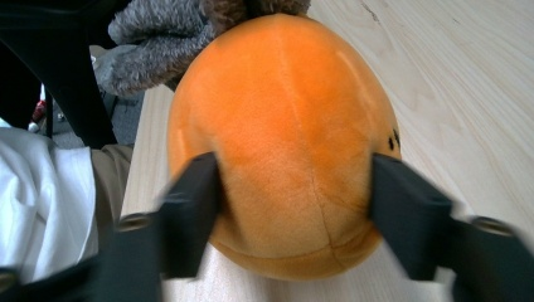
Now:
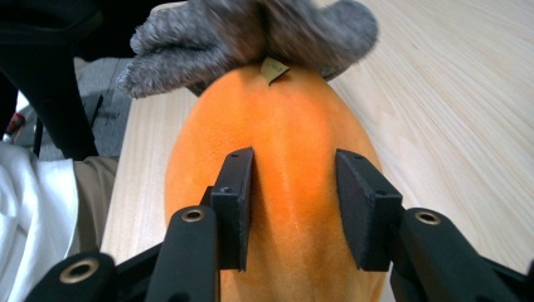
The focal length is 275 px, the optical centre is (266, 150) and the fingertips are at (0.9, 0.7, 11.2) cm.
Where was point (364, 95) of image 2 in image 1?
[398, 76]
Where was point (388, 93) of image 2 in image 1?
[426, 74]
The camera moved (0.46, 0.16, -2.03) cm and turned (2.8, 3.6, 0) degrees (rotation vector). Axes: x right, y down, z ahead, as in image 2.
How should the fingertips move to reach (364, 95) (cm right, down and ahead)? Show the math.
Match in image 1: (398, 76)
Lens distortion: small
Corrected for the turn = (398, 76) rotated by (-2.8, -3.6, 0) degrees = (376, 92)
Shift in x = 376 - 364 = 12 px
Pixels from centre = 376 - 266 = 110 px
Depth = (focal length * move right - pixels from centre * move ahead) / shift = (275 * 0.46 - 110 * (-2.03)) / 12 = (126.5 - (-223.3)) / 12 = 349.8 / 12 = 29.2 cm
Right of the camera: about 10.4 cm
Down from the camera: about -6.0 cm
From the fingertips = (right, down, depth) - fingertips = (10.4, -6.0, 29.2) - (0.9, 0.7, 11.2) = (9.5, -6.7, 18.0) cm
Between the fingers? no
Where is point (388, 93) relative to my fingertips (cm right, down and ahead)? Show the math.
Match in image 1: (426, 74)
Lens distortion: small
Corrected for the turn = (426, 74) rotated by (-2.8, -3.6, 0) degrees = (402, 91)
Shift in x = 402 - 388 = 14 px
Pixels from centre = 402 - 266 = 136 px
Depth = (focal length * move right - pixels from centre * move ahead) / shift = (275 * 0.46 - 136 * (-2.03)) / 14 = (126.5 - (-276.08)) / 14 = 402.58 / 14 = 28.8 cm
Right of the camera = (x - centre x) * depth / focal length = (388 - 266) * 28.8 / 275 = 12.8 cm
Down from the camera = (y - centre y) * depth / focal length = (93 - 150) * 28.8 / 275 = -6.0 cm
From the fingertips = (right, down, depth) - fingertips = (12.8, -6.0, 28.8) - (0.9, 0.7, 11.2) = (11.9, -6.7, 17.6) cm
Between the fingers? no
